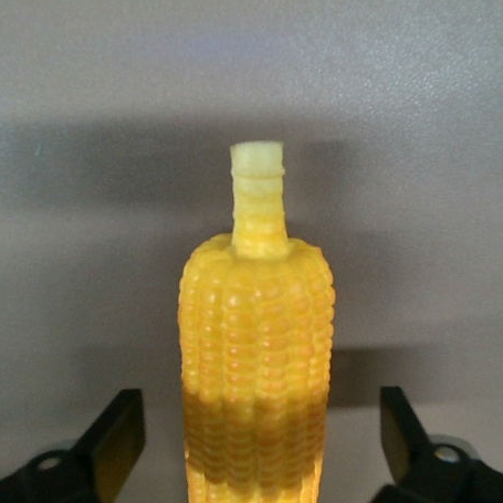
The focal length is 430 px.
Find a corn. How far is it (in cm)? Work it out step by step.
Position in the image: (257, 338)
Edges: (178, 322), (333, 322)
Span in the image = 333 - 178 = 155 px
Actual span ≈ 4.8 cm
Distance = focal length * actual span / span in the image = 430 * 4.8 / 155 = 13.3 cm
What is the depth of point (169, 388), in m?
0.172
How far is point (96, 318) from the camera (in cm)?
16.4
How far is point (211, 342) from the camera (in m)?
0.124
